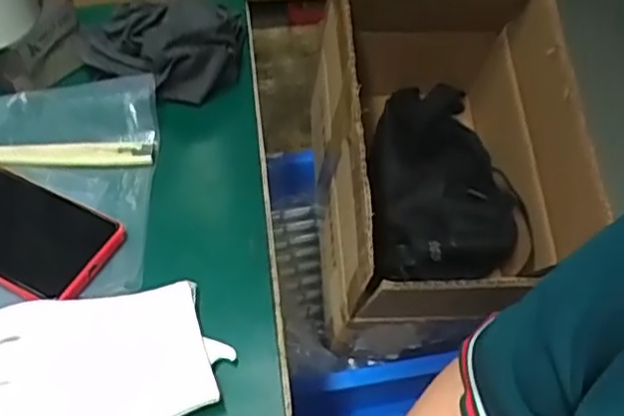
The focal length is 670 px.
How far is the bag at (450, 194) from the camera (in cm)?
69.8
